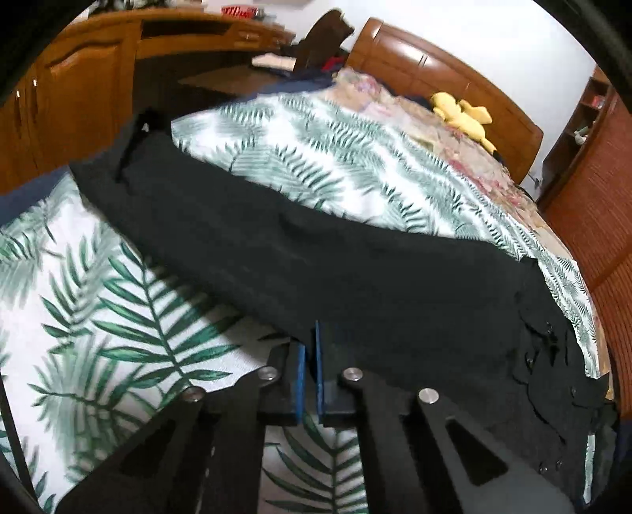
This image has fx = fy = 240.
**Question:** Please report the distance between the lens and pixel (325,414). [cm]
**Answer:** That's 6.3 centimetres.

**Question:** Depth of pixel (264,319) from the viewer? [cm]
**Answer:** Its depth is about 11.7 centimetres.

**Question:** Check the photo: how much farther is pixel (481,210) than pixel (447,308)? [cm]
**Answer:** I'd say 27.6 centimetres.

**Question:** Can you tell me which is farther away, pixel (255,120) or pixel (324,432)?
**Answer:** pixel (255,120)

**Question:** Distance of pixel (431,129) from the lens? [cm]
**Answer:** Estimated at 92.3 centimetres.

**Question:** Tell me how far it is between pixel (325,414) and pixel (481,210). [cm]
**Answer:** 54.5 centimetres or so.

